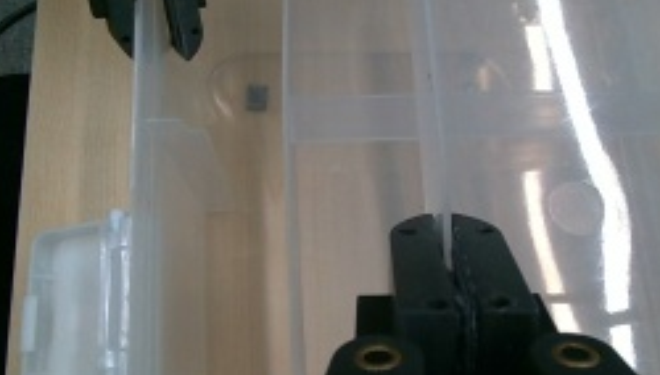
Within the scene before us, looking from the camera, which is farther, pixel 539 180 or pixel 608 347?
pixel 539 180

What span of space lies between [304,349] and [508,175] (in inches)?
5.08

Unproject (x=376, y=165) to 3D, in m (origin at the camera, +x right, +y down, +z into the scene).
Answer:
(0.026, -0.012, 0.312)

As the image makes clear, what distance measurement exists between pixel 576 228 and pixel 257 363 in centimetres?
16.0

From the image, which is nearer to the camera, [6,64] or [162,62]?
[162,62]

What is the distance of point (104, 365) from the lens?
0.202 meters

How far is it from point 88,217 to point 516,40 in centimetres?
22.0

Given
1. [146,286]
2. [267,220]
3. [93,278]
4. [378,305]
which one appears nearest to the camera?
[378,305]

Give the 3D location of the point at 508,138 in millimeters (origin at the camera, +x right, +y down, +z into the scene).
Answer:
(72, -20, 226)

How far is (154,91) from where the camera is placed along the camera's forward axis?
8.68 inches

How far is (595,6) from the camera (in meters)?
0.229

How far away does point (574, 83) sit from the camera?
227 millimetres

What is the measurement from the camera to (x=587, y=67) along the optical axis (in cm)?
22.7

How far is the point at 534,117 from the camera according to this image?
0.742ft

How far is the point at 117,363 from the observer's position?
191 millimetres

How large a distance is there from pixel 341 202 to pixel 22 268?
0.157 metres

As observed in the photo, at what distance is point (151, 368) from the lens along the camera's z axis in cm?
18.7

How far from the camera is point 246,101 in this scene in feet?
1.062

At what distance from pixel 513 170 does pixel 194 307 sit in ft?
0.541

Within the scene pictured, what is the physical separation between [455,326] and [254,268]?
223 millimetres

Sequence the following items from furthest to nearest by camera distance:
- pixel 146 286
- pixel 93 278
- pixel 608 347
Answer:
pixel 93 278 > pixel 146 286 > pixel 608 347

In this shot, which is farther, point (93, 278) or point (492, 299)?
point (93, 278)

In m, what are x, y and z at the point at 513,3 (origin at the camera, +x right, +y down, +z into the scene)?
(0.076, -0.076, 0.234)
